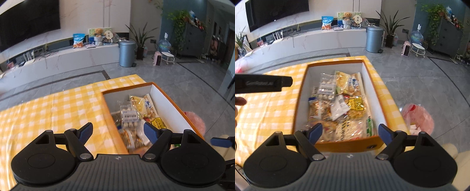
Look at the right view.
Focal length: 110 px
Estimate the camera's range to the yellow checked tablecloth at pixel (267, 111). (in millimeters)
360 millimeters
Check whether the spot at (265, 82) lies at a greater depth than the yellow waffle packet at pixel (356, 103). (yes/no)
No
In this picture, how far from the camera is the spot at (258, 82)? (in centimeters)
8.5 centimeters
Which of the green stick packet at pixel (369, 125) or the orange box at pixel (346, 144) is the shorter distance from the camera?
The orange box
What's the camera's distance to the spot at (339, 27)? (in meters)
1.491 meters
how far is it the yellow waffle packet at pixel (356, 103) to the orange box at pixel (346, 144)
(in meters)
0.168 meters
